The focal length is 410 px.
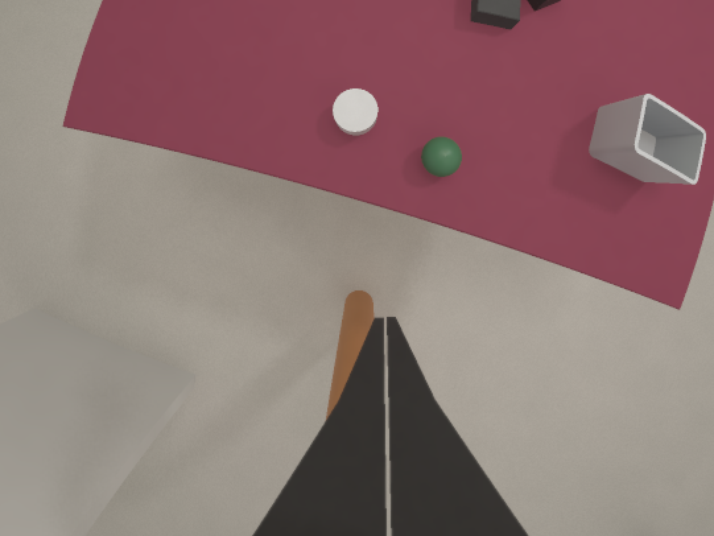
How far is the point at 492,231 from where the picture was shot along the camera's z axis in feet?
1.357

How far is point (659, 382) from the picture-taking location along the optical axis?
4.395ft

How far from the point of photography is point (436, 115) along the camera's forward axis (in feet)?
1.284

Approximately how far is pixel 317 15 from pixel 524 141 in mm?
258

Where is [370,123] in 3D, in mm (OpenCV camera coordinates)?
(11, -136, 369)

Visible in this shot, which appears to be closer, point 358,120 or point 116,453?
point 358,120

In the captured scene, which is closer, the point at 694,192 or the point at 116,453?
the point at 694,192

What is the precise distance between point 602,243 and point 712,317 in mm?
1536

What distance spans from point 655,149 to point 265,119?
0.451 m

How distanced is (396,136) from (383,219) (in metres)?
0.841

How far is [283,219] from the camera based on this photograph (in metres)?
1.243

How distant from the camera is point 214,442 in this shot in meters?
1.417

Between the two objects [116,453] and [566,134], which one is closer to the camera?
[566,134]

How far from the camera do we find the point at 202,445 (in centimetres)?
142.2

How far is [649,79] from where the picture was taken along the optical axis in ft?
1.213

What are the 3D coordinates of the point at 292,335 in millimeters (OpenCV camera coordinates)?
(-214, 223, 1319)

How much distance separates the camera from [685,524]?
5.077 feet
